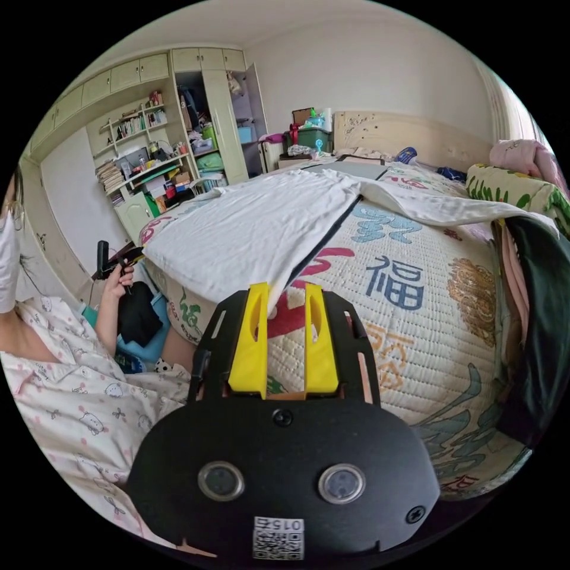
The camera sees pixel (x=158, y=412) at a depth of 319 mm.
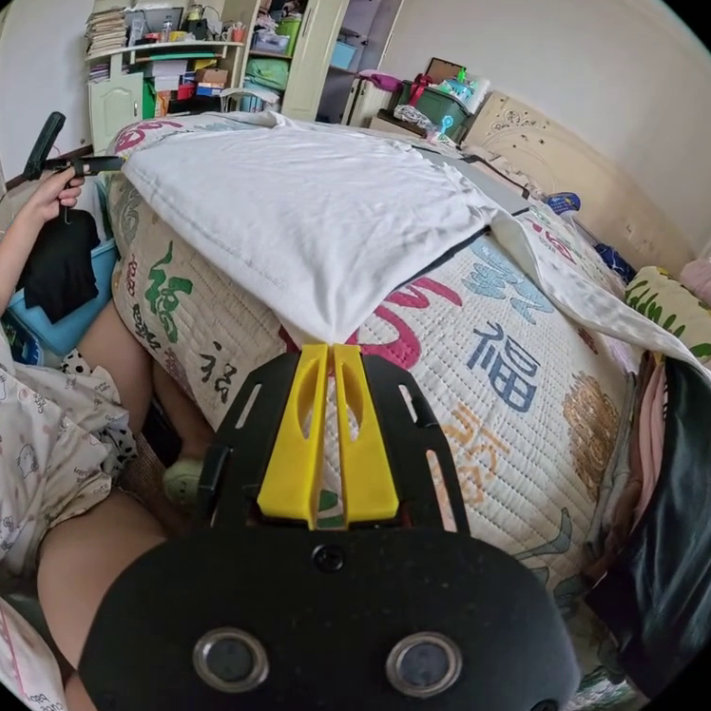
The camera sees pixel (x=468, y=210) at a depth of 527 mm.
